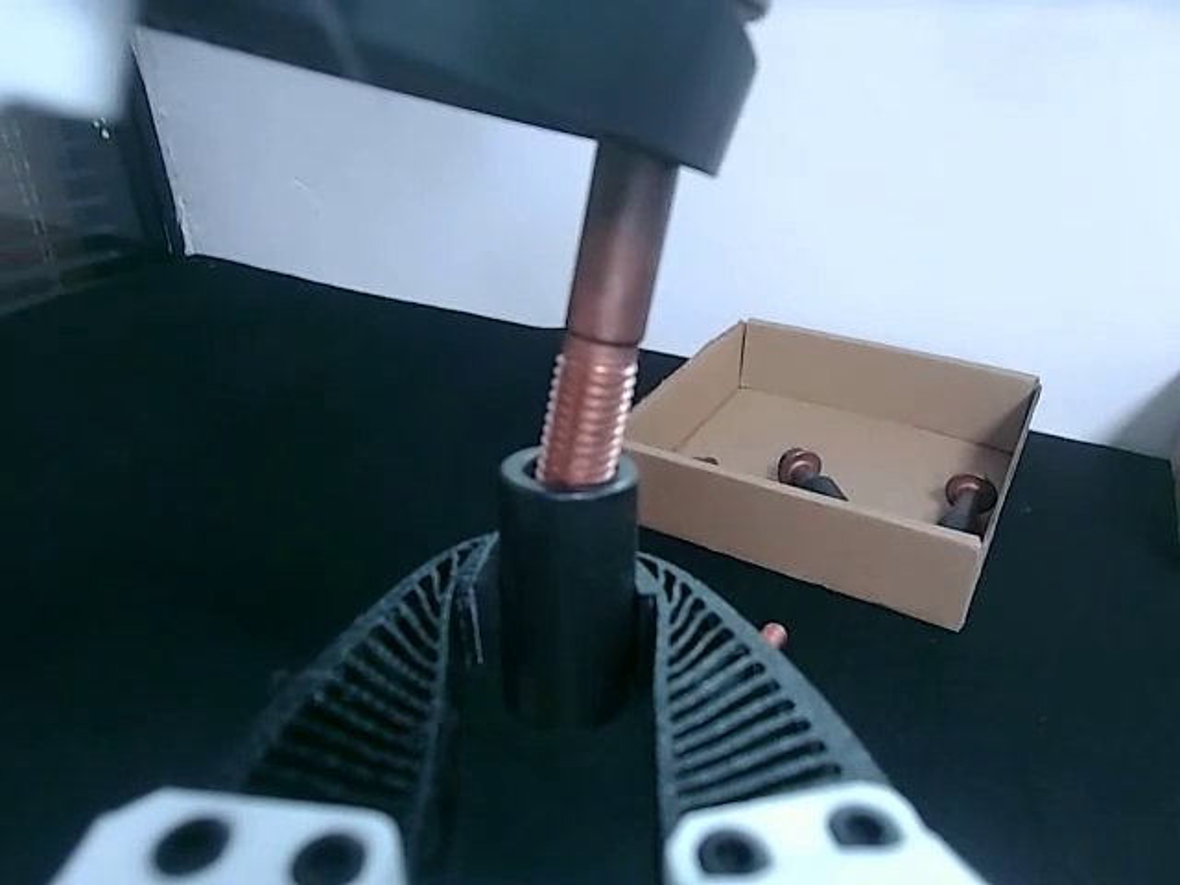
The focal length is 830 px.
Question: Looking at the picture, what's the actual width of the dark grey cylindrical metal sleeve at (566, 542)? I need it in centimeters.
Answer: 1.8 centimeters

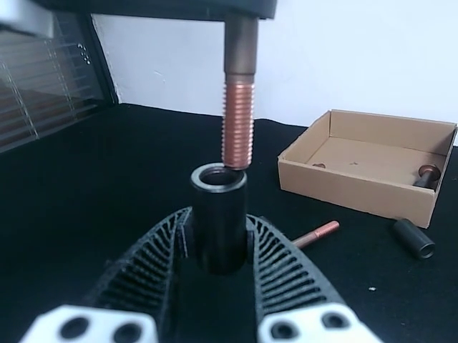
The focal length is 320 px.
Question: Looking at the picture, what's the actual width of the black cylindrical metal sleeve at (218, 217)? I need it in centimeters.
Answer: 2.0 centimeters

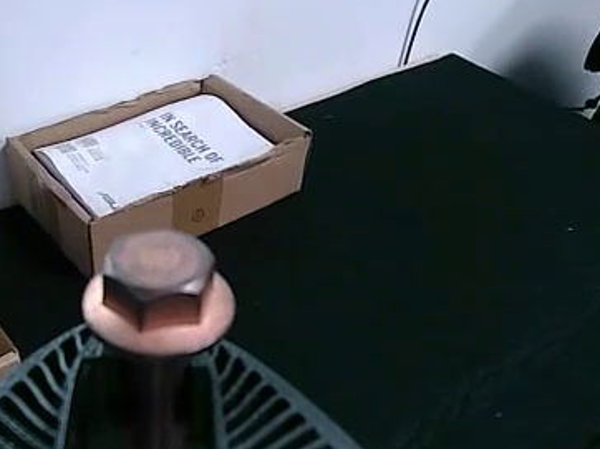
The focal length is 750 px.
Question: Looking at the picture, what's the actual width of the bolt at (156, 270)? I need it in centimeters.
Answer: 1.7 centimeters

